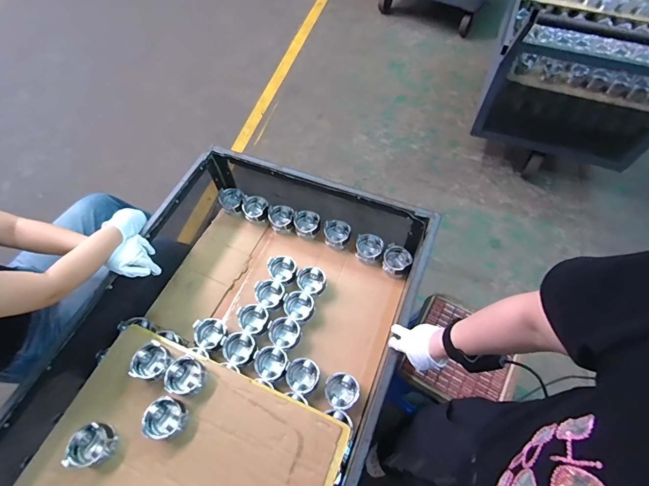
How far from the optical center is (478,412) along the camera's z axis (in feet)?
1.62

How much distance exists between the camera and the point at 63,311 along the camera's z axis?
3.007 ft

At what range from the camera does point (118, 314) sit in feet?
3.45

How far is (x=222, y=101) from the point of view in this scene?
234.1 centimetres

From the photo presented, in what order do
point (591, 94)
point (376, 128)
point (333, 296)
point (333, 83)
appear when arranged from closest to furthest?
point (333, 296)
point (591, 94)
point (376, 128)
point (333, 83)

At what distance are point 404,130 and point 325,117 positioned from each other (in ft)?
1.61

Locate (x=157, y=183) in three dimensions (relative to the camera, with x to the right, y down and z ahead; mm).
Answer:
(-857, -305, 1789)

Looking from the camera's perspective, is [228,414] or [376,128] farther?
[376,128]

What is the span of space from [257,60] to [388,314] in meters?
2.26

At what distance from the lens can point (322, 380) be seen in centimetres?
96.9

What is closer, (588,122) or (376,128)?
(588,122)

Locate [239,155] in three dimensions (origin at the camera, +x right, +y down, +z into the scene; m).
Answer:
(-0.267, -0.276, 1.102)

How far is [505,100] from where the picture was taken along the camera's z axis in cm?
164.8

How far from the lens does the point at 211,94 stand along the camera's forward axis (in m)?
2.36

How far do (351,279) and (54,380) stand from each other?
2.797 ft

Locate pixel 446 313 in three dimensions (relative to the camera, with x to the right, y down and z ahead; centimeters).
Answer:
(36.6, 21.2, 105.1)

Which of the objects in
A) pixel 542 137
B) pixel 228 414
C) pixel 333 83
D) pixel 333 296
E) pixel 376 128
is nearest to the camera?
pixel 228 414

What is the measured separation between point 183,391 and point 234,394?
123 mm

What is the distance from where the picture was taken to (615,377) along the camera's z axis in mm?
201

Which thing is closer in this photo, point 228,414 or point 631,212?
point 228,414

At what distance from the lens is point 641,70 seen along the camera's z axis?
4.155 feet

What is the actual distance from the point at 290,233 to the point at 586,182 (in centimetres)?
164.9

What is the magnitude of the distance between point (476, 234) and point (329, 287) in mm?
966
